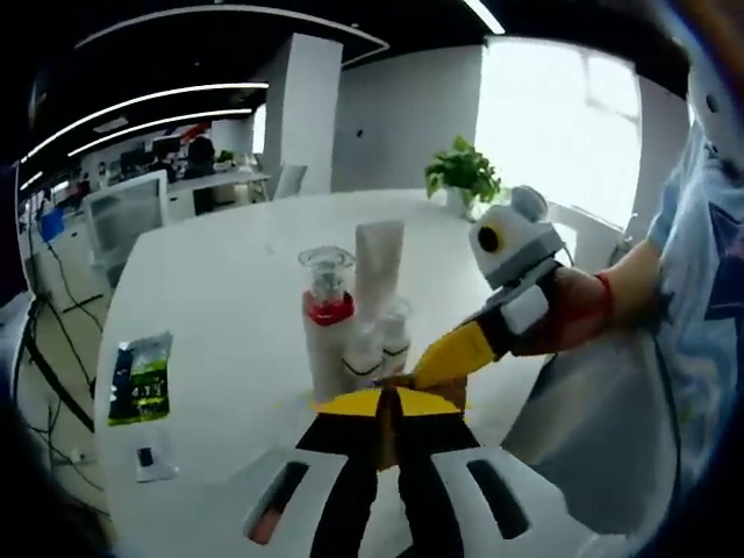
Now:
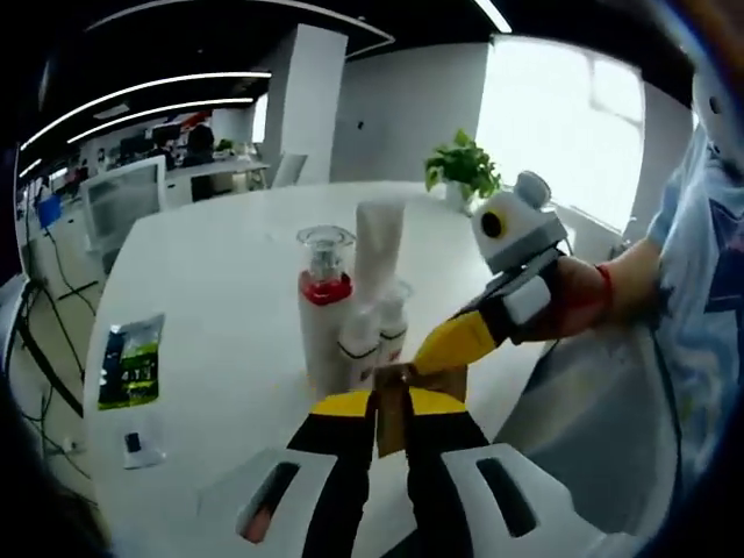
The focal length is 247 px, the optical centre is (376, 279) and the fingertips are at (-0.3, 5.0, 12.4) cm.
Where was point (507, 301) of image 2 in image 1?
[505, 311]
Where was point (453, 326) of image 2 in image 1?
[452, 336]
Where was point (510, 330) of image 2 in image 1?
[509, 341]
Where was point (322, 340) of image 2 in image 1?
[327, 358]
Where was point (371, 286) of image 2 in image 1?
[373, 303]
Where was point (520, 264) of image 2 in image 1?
[517, 277]
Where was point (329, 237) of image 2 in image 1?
[330, 259]
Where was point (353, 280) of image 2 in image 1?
[355, 300]
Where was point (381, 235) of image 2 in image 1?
[381, 256]
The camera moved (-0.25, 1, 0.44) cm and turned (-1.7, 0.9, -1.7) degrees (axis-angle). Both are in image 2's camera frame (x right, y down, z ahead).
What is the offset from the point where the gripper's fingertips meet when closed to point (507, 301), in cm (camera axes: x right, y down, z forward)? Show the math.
Same point in image 1: (505, 311)
Lens distortion: too large to triangulate
Depth by eye ≈ 13.1 cm
Right of the camera ≈ 7.7 cm
Down from the camera ≈ 1.3 cm
Offset = (right, down, depth) - fingertips = (7.7, 1.3, 13.1) - (-0.3, 5.0, 12.4) = (8.0, -3.7, 0.7) cm
Between the fingers? no
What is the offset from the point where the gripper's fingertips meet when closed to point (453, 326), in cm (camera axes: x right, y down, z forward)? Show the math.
Same point in image 1: (452, 336)
Lens distortion: too large to triangulate
Depth by eye ≈ 13.1 cm
Right of the camera ≈ 4.3 cm
Down from the camera ≈ 2.6 cm
Offset = (right, down, depth) - fingertips = (4.3, 2.6, 13.1) - (-0.3, 5.0, 12.4) = (4.6, -2.4, 0.7) cm
Between the fingers? no
